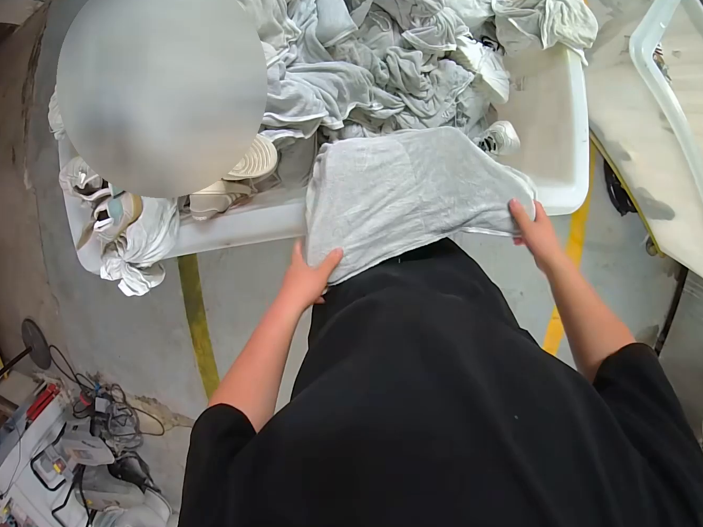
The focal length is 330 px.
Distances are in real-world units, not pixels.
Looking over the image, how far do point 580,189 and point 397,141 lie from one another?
456 mm

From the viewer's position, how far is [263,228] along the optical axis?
2.282 ft

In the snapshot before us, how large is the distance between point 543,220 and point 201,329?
1.646 meters

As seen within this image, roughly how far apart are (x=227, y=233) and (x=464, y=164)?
0.507 meters

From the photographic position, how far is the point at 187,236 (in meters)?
0.657

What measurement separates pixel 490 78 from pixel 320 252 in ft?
2.340

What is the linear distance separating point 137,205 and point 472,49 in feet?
3.022

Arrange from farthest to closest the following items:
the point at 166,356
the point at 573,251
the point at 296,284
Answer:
the point at 166,356 > the point at 573,251 > the point at 296,284

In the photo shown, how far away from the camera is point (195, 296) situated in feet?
5.010

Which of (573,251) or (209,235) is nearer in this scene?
(209,235)

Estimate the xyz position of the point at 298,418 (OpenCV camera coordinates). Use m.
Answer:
(-0.056, 0.155, 0.299)

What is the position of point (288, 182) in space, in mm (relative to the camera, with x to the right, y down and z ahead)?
(-196, -253, 980)

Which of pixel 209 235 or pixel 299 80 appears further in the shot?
pixel 209 235

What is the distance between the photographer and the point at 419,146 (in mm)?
583

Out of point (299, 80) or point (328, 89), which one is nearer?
point (299, 80)

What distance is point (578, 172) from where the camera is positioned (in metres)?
0.610

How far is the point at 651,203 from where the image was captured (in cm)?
105.2

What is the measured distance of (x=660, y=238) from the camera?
1.118 m

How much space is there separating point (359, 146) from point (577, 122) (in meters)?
0.523

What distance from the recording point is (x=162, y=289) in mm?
1501

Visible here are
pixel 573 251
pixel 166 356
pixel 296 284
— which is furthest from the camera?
pixel 166 356

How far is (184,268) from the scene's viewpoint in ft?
4.863

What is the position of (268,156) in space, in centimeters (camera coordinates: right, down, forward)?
(-17.3, -22.2, 63.2)
